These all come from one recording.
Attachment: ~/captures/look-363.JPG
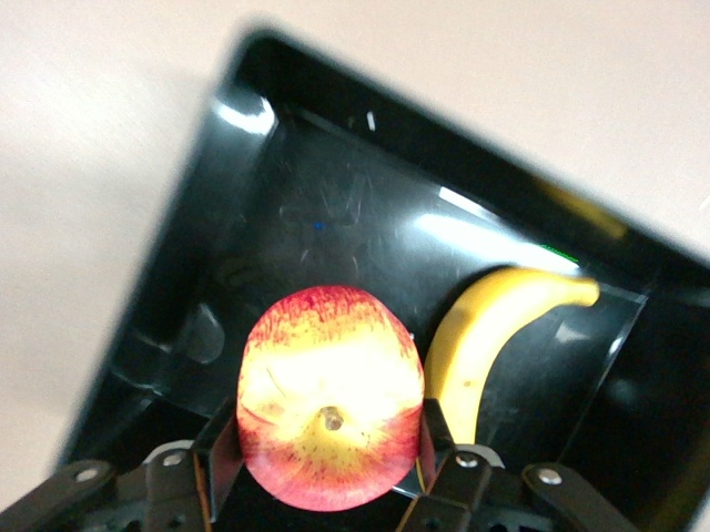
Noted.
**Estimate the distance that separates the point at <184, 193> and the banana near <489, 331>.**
19 cm

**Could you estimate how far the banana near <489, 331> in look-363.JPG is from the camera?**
27 cm

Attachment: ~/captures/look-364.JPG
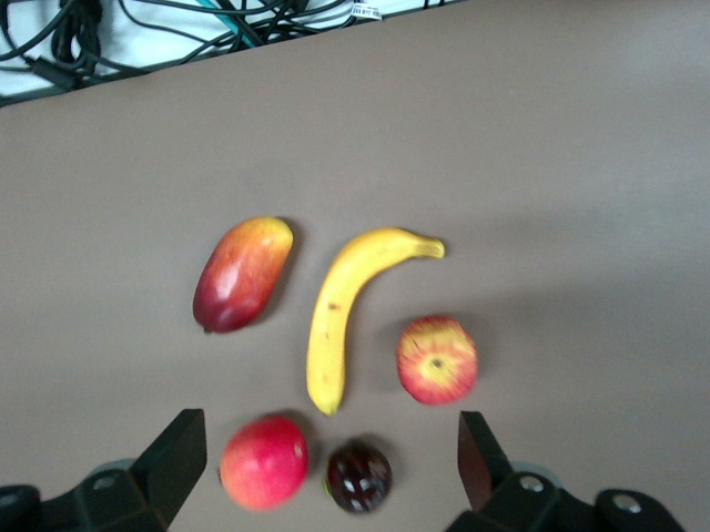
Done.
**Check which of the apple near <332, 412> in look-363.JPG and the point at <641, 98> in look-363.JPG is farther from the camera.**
the point at <641, 98> in look-363.JPG

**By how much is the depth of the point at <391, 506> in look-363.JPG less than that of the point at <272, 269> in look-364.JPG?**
6 cm

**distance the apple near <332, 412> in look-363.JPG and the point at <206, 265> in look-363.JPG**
18 cm

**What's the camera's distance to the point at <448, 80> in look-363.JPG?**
29 cm

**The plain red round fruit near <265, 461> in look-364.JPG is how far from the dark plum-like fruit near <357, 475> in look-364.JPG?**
8 cm

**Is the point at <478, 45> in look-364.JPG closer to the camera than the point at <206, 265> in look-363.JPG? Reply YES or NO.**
NO

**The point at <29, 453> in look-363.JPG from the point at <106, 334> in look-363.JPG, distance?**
10 cm

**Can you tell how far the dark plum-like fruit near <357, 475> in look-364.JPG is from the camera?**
37 cm

